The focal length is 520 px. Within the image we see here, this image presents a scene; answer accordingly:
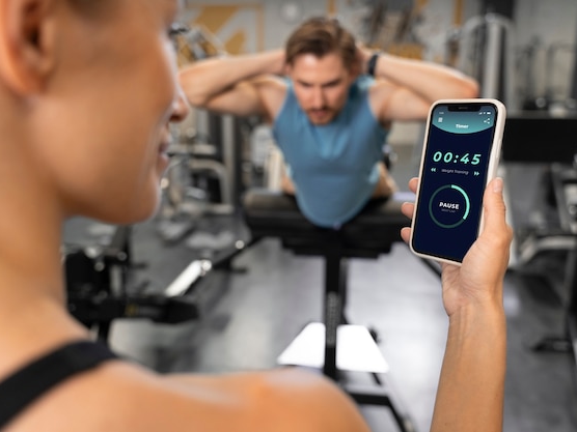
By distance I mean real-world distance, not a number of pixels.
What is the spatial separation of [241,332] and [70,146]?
2.33 m

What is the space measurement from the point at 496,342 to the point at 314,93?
974 millimetres

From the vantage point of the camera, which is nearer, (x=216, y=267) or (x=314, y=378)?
(x=314, y=378)

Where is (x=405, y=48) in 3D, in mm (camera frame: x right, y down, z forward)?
(1520, -2188, 6720)

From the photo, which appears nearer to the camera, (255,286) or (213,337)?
(213,337)

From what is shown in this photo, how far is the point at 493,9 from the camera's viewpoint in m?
6.52

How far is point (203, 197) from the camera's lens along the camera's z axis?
4.64 m

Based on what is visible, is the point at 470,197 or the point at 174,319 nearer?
the point at 470,197

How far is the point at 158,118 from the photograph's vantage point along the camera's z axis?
0.32m

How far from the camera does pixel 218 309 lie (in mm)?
2818

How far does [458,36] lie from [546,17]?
3.61 meters

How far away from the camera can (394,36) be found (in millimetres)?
6718

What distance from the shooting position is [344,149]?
141 centimetres

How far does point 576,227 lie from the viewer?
9.92 feet

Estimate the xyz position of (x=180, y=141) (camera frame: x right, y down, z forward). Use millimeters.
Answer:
(-973, -671, 4671)

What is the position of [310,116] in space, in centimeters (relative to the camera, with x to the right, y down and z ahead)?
(6, -28, 143)

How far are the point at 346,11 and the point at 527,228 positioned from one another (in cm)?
440

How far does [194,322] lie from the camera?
8.72ft

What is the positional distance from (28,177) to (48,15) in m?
0.09

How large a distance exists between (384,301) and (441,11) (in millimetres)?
5359

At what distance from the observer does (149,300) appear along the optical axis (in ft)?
7.26

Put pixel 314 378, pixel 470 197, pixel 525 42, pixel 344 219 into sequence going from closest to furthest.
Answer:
pixel 314 378 → pixel 470 197 → pixel 344 219 → pixel 525 42

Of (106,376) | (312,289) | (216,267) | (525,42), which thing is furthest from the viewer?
(525,42)
